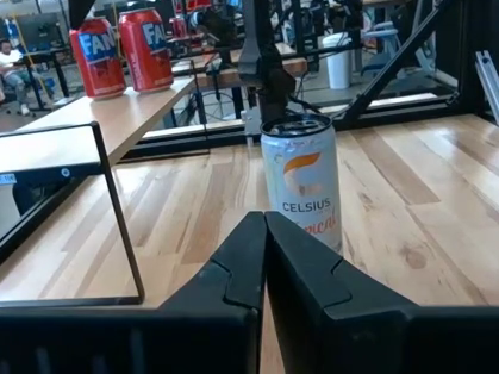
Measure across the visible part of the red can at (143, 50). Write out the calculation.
Real size ≈ 6.7 cm
Edges: (125, 55), (167, 45)
Apparent size = √((167 - 125)² + (55 - 45)²) = 43 px
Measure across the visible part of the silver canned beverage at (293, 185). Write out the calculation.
Real size ≈ 5.4 cm
Edges: (268, 187), (337, 182)
Apparent size = √((337 - 268)² + (187 - 182)²) = 69 px
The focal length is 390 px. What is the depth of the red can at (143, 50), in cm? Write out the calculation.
Distance from the camera = focal length × real size / apparent size = 390 × 6.7 / 43 = 60.8 cm
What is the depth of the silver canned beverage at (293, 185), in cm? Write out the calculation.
Distance from the camera = focal length × real size / apparent size = 390 × 5.4 / 69 = 30.5 cm
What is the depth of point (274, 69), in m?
0.702
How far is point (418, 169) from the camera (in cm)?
54.1
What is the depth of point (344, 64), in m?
3.307
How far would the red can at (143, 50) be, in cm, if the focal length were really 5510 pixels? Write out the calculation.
Distance from the camera = focal length × real size / apparent size = 5510 × 6.7 / 43 = 858.5 cm
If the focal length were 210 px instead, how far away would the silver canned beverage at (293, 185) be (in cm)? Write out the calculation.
Distance from the camera = focal length × real size / apparent size = 210 × 5.4 / 69 = 16.4 cm
